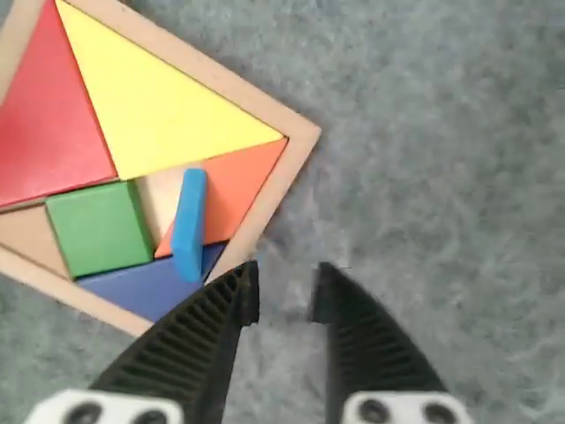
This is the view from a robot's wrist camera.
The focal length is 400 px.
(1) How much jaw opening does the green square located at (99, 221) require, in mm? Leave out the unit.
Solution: 36
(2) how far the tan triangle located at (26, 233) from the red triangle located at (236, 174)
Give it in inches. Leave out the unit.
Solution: 3.6
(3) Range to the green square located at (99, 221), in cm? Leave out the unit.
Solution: 16.5
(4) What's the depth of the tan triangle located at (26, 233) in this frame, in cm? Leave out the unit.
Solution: 16.6
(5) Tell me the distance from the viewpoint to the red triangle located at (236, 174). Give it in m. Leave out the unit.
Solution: 0.164
